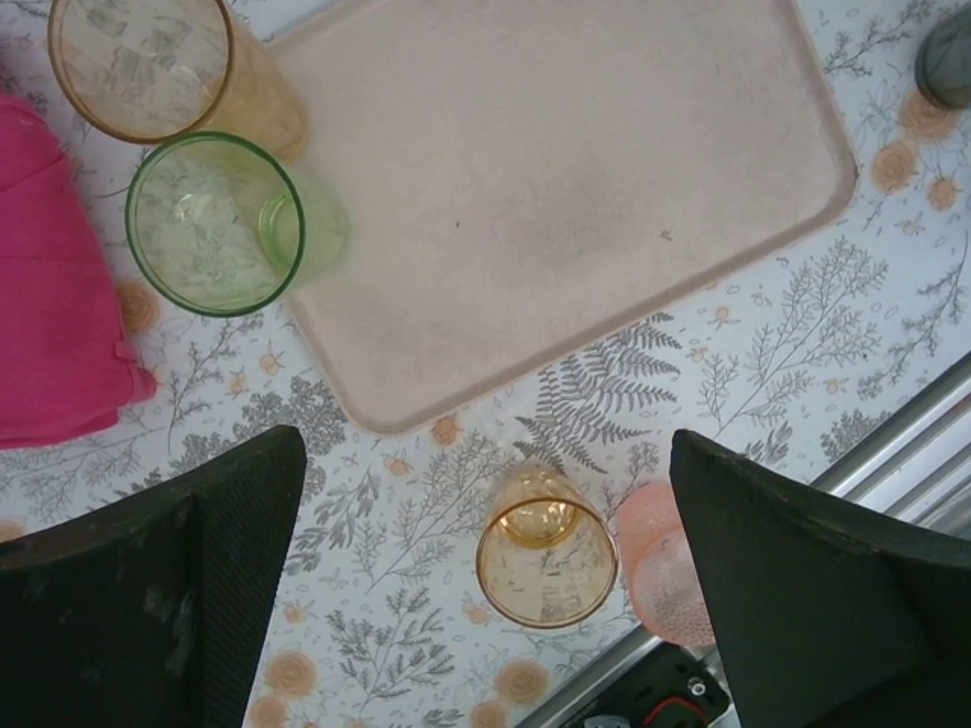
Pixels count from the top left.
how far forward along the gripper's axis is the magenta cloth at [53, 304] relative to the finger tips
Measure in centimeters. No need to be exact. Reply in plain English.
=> Only counting the approach direction, the magenta cloth at [53, 304] is forward of the fingertip plane by 18cm.
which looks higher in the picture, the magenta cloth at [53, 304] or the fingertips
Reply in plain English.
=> The magenta cloth at [53, 304] is higher in the picture.
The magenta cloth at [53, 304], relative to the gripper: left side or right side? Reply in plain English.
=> For alignment with the magenta cloth at [53, 304], the direction of travel is left.
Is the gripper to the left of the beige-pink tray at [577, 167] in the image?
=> yes
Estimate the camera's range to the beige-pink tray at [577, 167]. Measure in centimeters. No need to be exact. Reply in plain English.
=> The beige-pink tray at [577, 167] is at a depth of 40cm.
